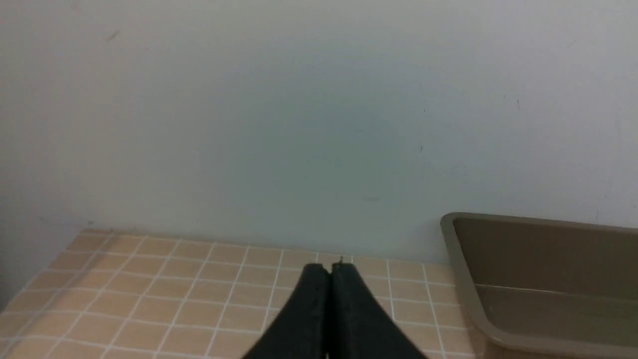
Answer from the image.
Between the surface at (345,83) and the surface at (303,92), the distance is 50 mm.
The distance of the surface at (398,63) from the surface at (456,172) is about 156 mm.
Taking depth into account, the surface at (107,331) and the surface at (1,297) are 382 mm apart.
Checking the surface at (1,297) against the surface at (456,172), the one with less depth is the surface at (456,172).
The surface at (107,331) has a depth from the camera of 462 mm.
